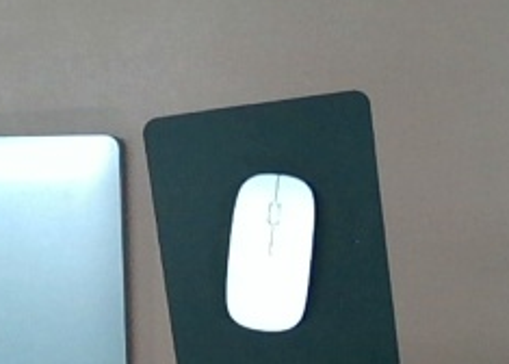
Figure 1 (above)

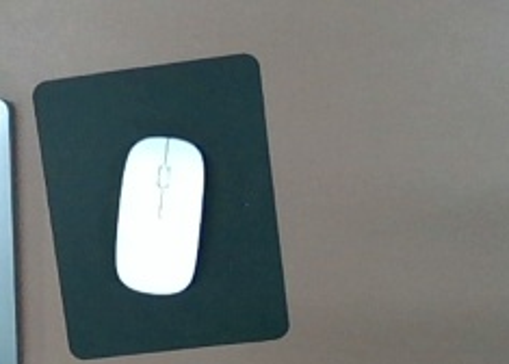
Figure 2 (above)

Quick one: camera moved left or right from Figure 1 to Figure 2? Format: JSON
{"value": "right"}

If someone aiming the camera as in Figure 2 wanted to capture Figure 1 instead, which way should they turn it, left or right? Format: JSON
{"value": "left"}

